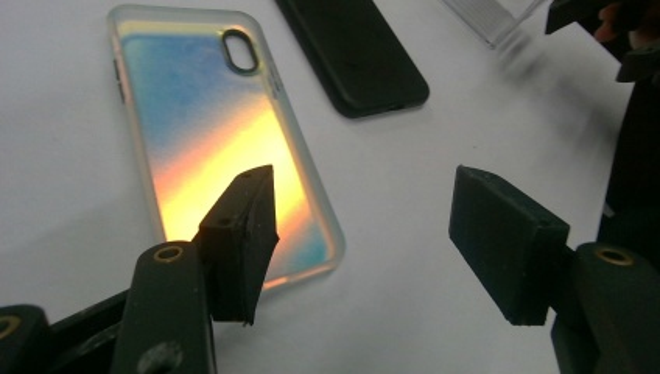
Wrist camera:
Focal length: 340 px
Relative to the camera, pixel column 231, row 273 sits at a depth of 7.3 cm.
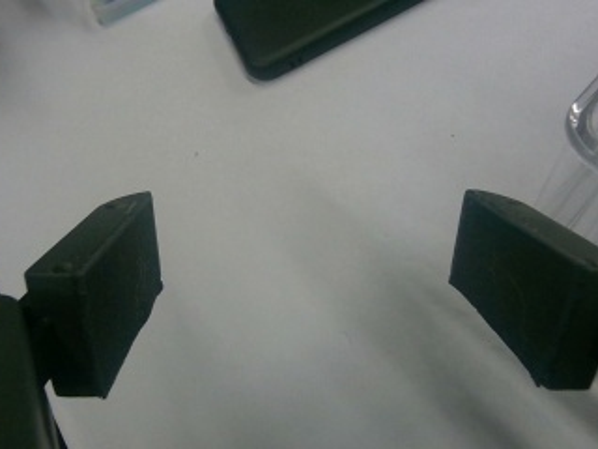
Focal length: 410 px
Relative to the camera, pixel column 318, row 330 sits at a depth of 14.2 cm.
